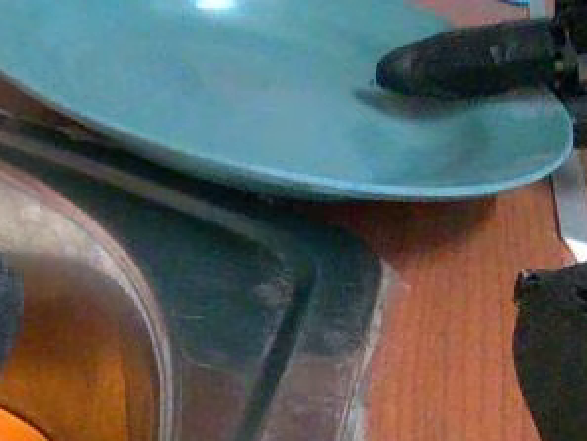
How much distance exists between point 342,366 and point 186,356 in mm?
40

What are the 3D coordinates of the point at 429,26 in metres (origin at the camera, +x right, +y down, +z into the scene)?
(0.064, -0.091, 0.392)

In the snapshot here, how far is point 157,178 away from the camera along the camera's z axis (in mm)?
261

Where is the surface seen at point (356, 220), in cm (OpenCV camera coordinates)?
(2.1, 0.0, 27.9)

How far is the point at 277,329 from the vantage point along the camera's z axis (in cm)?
21.4

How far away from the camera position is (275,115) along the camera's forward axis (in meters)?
0.327

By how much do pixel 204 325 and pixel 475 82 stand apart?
7.18 inches

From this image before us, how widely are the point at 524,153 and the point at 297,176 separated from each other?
11.1cm

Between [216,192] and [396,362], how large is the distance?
8.1 cm

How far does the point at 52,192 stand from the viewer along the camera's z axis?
0.807ft

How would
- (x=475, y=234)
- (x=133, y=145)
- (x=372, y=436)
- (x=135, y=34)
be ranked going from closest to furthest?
(x=372, y=436) → (x=133, y=145) → (x=475, y=234) → (x=135, y=34)

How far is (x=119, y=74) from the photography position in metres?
0.322

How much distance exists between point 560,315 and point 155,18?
311 millimetres

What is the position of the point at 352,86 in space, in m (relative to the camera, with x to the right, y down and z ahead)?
(0.026, -0.060, 0.367)

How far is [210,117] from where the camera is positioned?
12.24 inches

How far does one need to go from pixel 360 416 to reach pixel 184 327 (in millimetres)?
49

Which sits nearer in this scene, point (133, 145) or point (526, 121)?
point (133, 145)

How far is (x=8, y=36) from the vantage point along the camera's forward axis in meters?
0.292

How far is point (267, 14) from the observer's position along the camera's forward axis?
0.396 metres

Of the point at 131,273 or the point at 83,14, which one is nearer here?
the point at 131,273

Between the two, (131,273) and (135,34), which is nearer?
(131,273)

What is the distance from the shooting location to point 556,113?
0.322 meters

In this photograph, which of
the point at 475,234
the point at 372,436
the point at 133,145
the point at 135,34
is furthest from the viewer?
the point at 135,34
